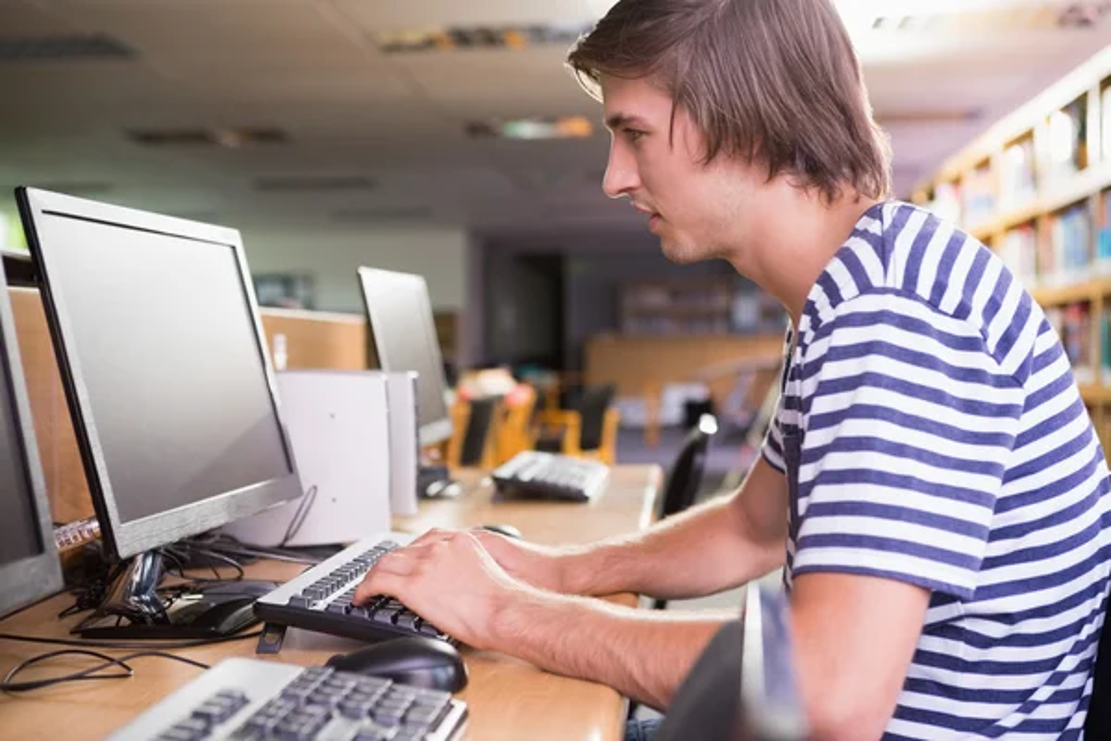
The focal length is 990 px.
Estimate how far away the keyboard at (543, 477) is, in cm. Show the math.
Opposite edges: (491, 474), (607, 480)
Real span ≈ 25.4 cm
Apparent span = √((607 - 491)² + (480 - 474)²) = 116 px
Depth = focal length × real span / apparent span = 990 × 25.4 / 116 = 216.8 cm
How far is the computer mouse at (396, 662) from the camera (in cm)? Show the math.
Opposite edges: (330, 658), (467, 685)
Real span ≈ 11.1 cm
Apparent span = √((467 - 330)² + (685 - 658)²) = 140 px
Depth = focal length × real span / apparent span = 990 × 11.1 / 140 = 78.5 cm
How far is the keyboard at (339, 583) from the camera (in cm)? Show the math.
Opposite edges: (259, 648), (446, 637)
Real span ≈ 18.2 cm
Apparent span = √((446 - 259)² + (648 - 637)²) = 187 px
Depth = focal length × real span / apparent span = 990 × 18.2 / 187 = 96.4 cm
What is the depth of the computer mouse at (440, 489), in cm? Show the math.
Opposite edges: (424, 489), (461, 491)
Real span ≈ 8.1 cm
Apparent span = √((461 - 424)² + (491 - 489)²) = 37 px
Depth = focal length × real span / apparent span = 990 × 8.1 / 37 = 216.7 cm
